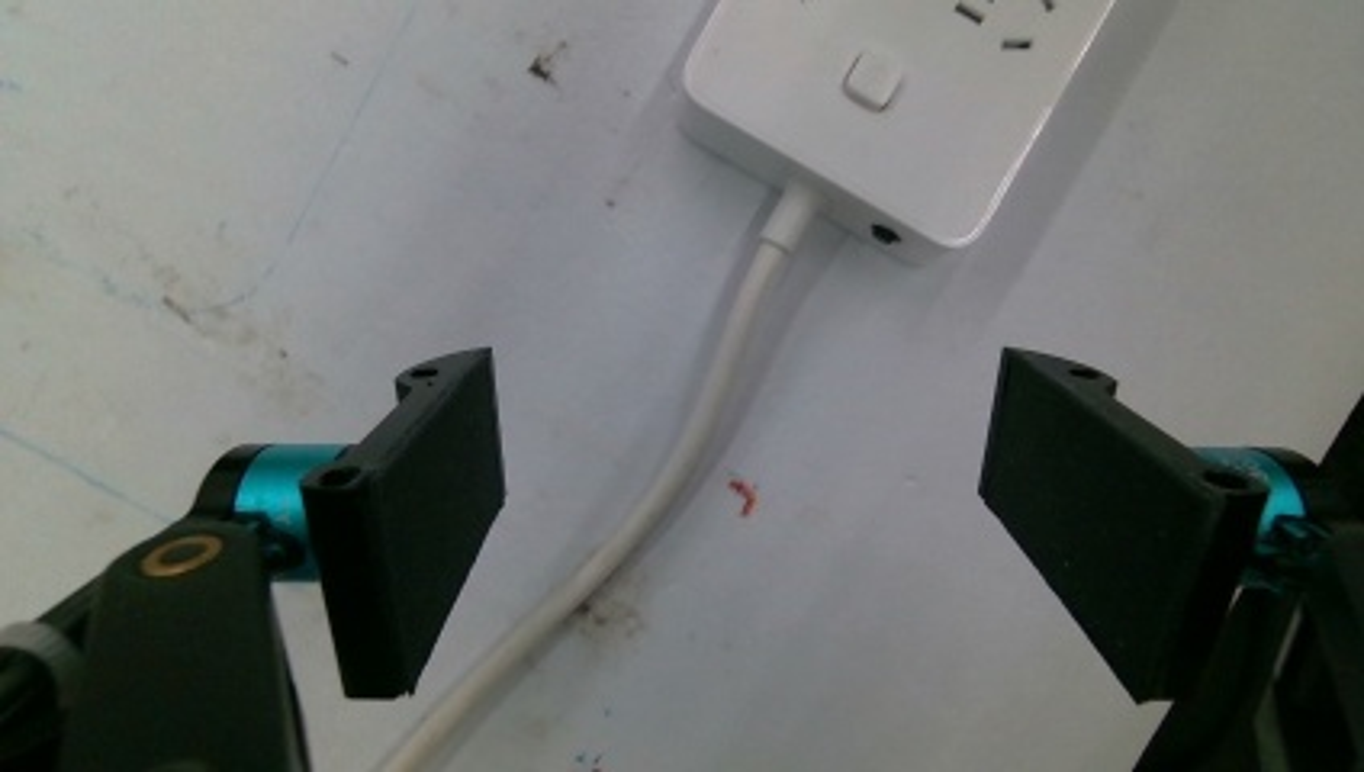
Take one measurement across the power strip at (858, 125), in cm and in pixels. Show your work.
Real size ≈ 9.0 cm
Edges: (686, 125), (1043, 125)
Size in the image = 1043 - 686 = 357 px
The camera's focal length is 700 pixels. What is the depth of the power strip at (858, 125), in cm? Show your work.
Distance from the camera = focal length * real size / size in the image = 700 * 9.0 / 357 = 17.6 cm
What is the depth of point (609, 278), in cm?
20.1
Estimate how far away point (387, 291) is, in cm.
20.0
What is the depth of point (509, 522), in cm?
20.3
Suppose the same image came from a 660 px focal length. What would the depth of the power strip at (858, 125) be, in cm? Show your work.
Distance from the camera = focal length * real size / size in the image = 660 * 9.0 / 357 = 16.6 cm
